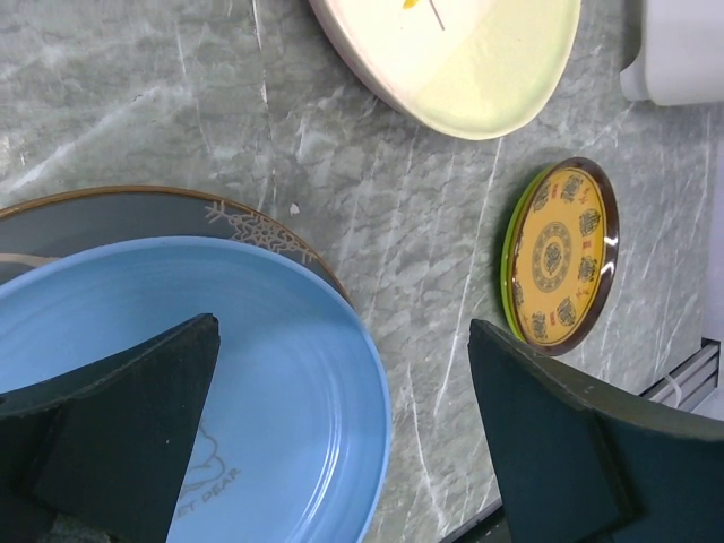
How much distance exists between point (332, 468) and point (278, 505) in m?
0.031

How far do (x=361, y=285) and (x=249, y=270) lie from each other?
85 mm

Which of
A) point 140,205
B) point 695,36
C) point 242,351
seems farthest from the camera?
point 695,36

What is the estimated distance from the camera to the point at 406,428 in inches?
11.44

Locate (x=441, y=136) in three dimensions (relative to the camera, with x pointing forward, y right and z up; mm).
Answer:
(275, 51, 86)

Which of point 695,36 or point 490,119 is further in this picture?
point 695,36

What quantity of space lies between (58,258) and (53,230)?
0.039ft

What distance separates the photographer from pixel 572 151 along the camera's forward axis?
36.0 cm

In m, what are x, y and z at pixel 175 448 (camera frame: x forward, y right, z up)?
(0.117, -0.049, -0.046)

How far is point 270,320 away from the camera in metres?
0.202

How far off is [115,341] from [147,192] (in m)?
0.058

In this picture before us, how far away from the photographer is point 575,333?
14.39 inches

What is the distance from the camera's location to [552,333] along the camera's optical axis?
35.5 centimetres

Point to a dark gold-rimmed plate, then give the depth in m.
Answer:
(135,214), 0.162 m

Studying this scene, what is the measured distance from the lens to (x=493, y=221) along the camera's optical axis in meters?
0.313

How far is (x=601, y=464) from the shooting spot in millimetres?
67

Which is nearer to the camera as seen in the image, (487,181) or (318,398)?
(318,398)

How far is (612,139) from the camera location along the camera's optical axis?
394 millimetres
